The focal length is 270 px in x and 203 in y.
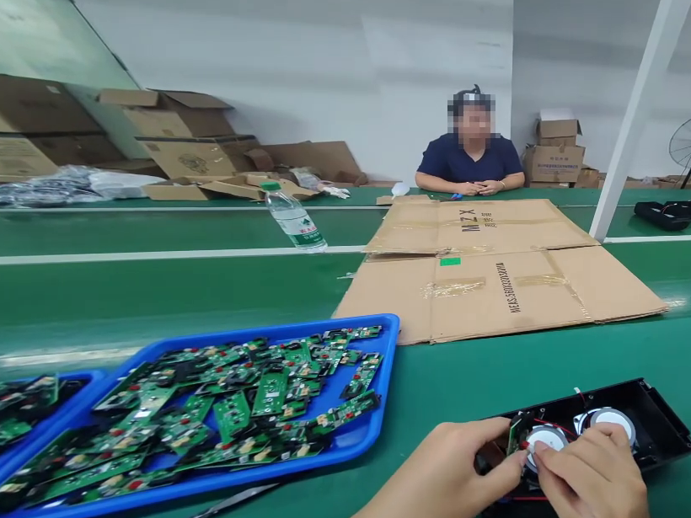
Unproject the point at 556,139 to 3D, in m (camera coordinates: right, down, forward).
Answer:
(1.851, -1.708, 2.243)

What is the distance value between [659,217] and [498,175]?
84.6 centimetres

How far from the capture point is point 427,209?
1.06m

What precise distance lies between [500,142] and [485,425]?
1.49m

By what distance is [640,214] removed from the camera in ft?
2.28

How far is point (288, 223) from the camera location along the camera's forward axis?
0.86 meters

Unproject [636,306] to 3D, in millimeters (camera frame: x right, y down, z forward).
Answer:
(494, 126, 331)

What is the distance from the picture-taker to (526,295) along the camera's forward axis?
471mm

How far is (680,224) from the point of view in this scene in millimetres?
540

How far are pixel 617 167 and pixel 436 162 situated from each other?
0.99 meters

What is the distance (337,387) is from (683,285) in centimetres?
77.8

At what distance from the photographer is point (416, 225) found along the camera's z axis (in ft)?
3.02

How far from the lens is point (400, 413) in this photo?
0.38 m

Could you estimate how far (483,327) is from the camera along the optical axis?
1.453 ft

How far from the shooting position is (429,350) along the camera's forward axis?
45.0 cm

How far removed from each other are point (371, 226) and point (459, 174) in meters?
0.58

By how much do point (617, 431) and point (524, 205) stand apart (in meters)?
1.03

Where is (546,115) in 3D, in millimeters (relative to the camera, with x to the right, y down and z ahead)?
(1739, -2030, 2287)
